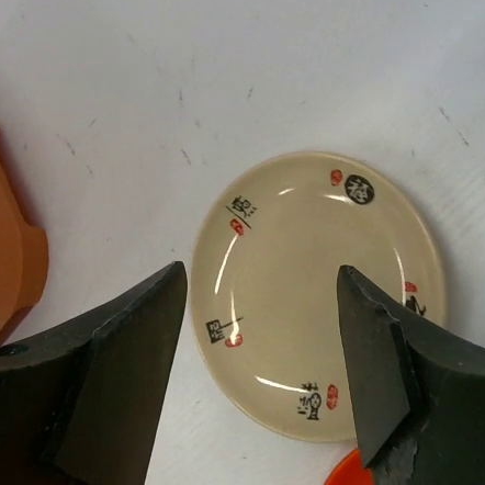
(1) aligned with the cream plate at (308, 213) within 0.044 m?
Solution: no
